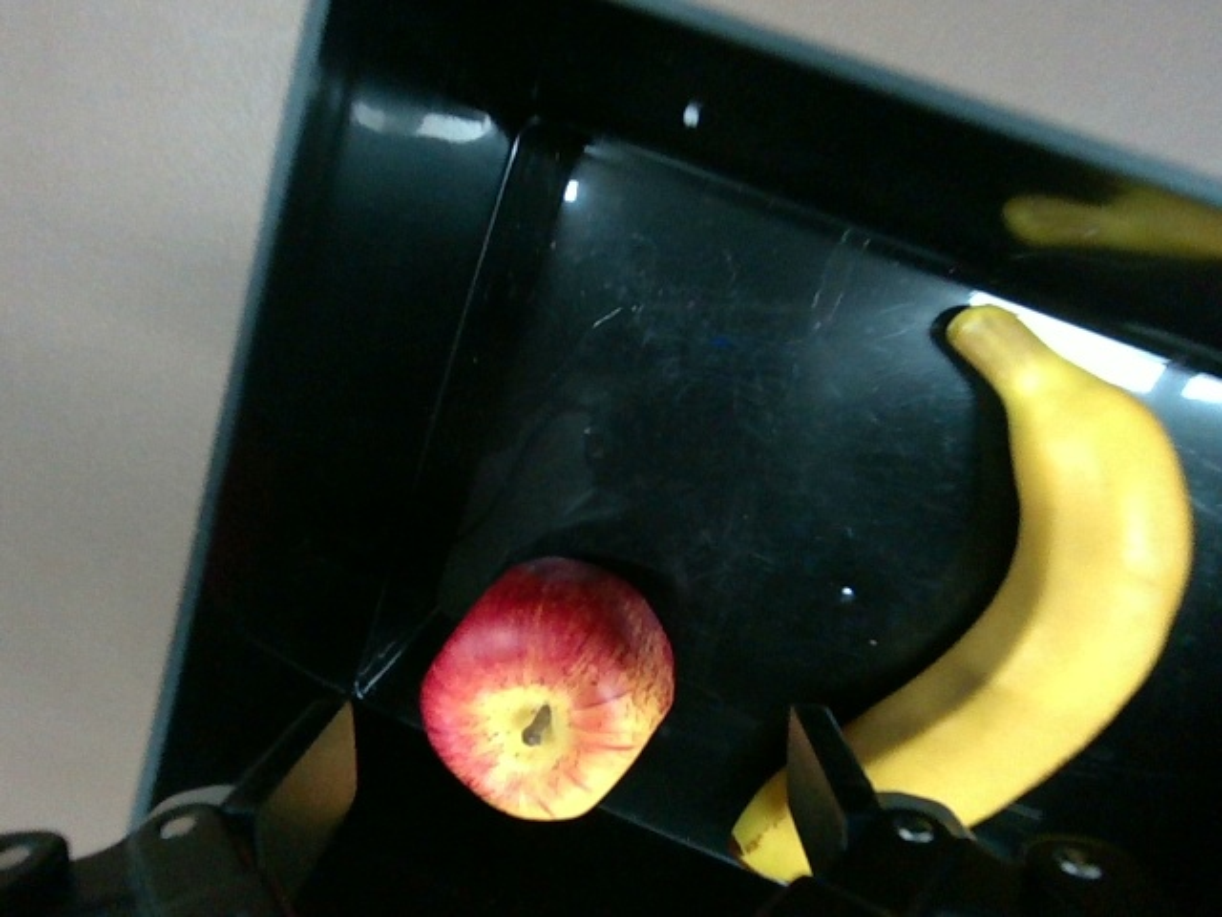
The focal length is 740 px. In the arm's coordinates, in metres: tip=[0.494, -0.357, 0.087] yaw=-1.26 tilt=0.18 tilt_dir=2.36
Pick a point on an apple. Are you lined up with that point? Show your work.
Apple: at (548, 686)
Spot straight below the gripper: (595, 685)
Offset right in the picture ≈ -0.013 m
Offset up in the picture ≈ -0.001 m
Picture right, in the arm's axes = (cos(yaw), sin(yaw)) = (cos(-1.26), sin(-1.26)) = (0.306, -0.952)
Picture up, in the arm's axes = (-sin(yaw), cos(yaw)) = (0.952, 0.306)
Move = offset right × picture right + offset up × picture up = -0.013 × (0.306, -0.952) + (-0.001) × (0.952, 0.306) = (-0.005, 0.012) m
Goal = tip + move = (0.494, -0.357) + (-0.005, 0.012) = (0.489, -0.345) m
Distance to move = √((-0.005)² + 0.012²) = 0.013 m
Lined up (within 0.02 m)? 0.013 < 0.02, so yes
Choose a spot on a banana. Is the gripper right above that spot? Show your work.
Banana: at (1066, 640)
Spot straight below the gripper: (595, 685)
Offset right in the picture ≈ 0.122 m
Offset up in the picture ≈ 0.008 m
Picture right, in the arm's axes = (cos(yaw), sin(yaw)) = (cos(-1.26), sin(-1.26)) = (0.306, -0.952)
Picture up, in the arm's axes = (-sin(yaw), cos(yaw)) = (0.952, 0.306)
Move = offset right × picture right + offset up × picture up = 0.122 × (0.306, -0.952) + 0.008 × (0.952, 0.306) = (0.045, -0.114) m
Goal = tip + move = (0.494, -0.357) + (0.045, -0.114) = (0.539, -0.471) m
Distance to move = √(0.045² + (-0.114)²) = 0.123 m
Lined up (within 0.02 m)? 0.123 ≥ 0.02, so no
